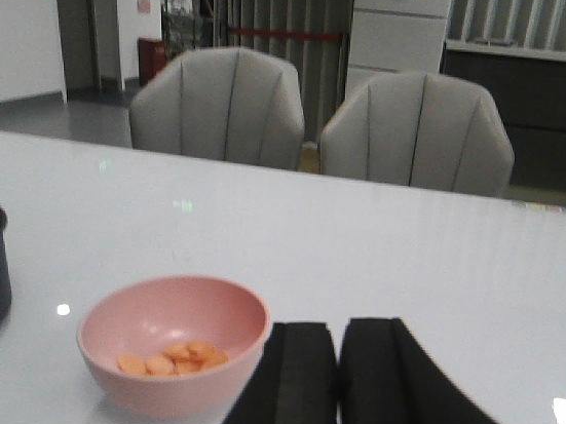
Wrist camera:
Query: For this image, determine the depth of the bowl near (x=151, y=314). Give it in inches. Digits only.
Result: 16.7
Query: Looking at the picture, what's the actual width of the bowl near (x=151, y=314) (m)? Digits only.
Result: 0.129
